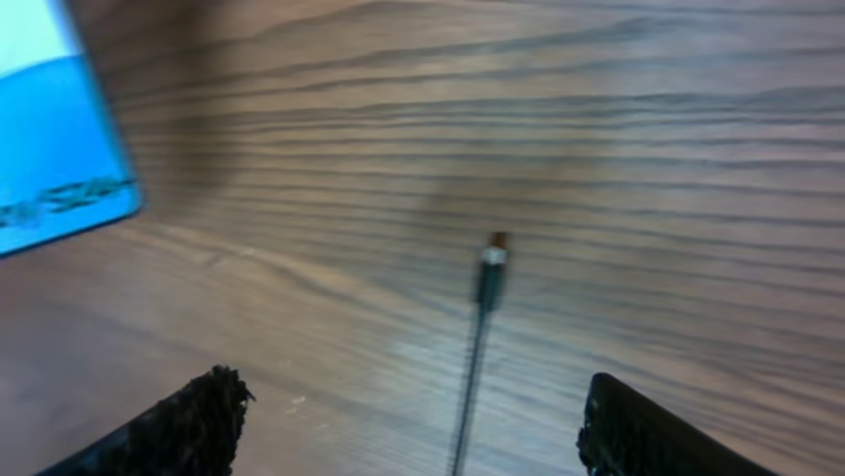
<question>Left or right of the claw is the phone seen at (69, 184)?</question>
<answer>left</answer>
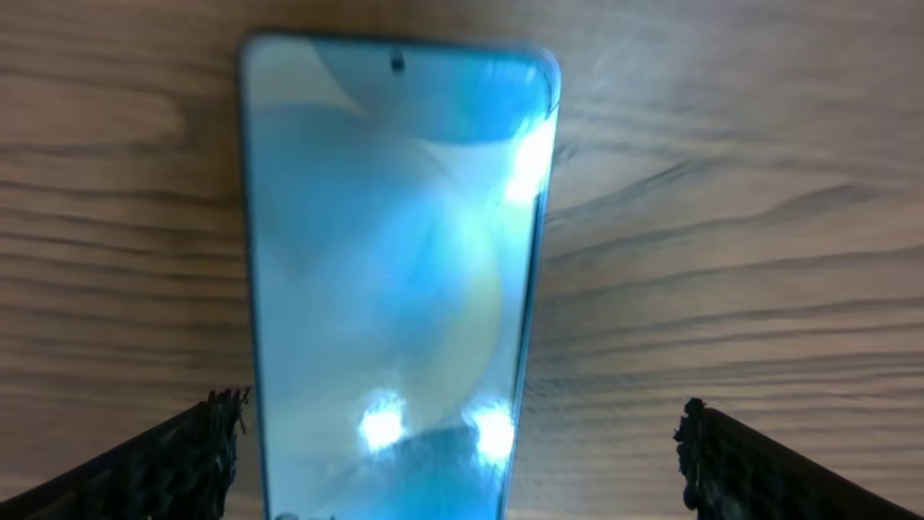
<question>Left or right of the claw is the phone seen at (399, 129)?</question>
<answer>left</answer>
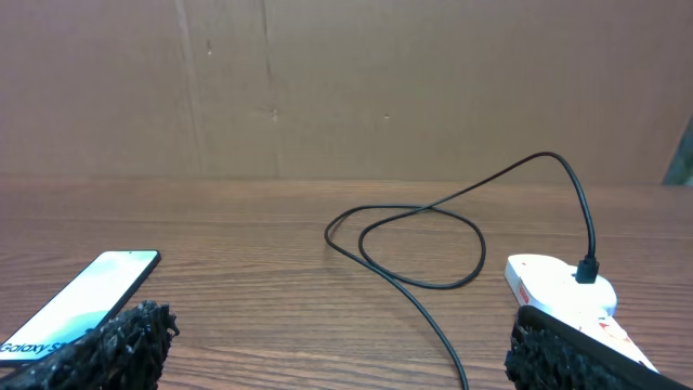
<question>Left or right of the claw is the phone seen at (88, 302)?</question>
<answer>left</answer>
